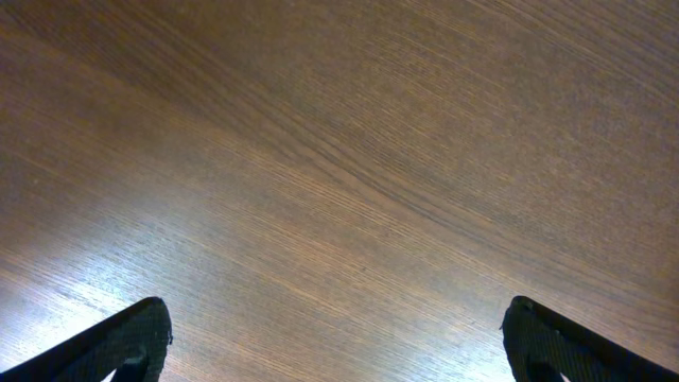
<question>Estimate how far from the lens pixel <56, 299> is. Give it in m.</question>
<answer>0.306</answer>
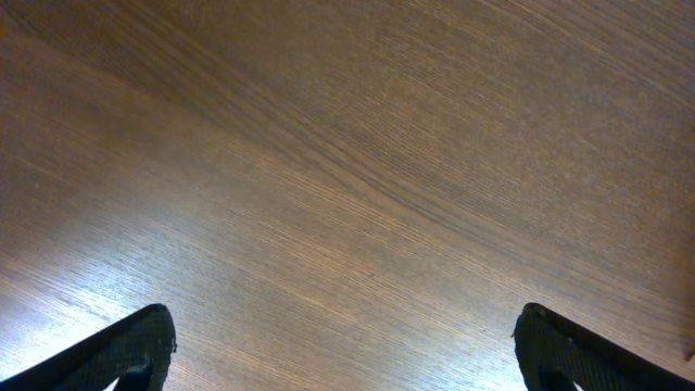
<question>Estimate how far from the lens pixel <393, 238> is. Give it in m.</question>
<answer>0.288</answer>
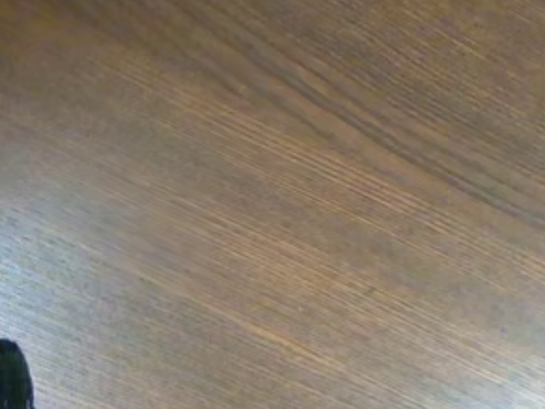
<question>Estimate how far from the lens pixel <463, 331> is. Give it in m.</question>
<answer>0.294</answer>
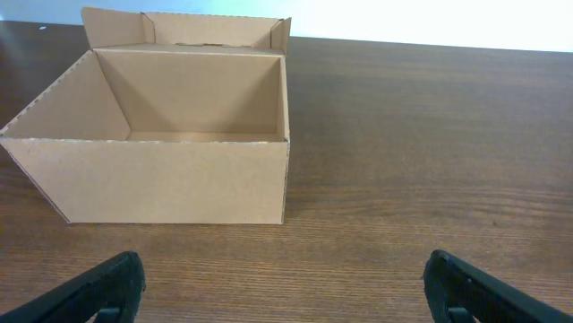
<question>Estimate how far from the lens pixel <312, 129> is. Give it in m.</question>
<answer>0.372</answer>
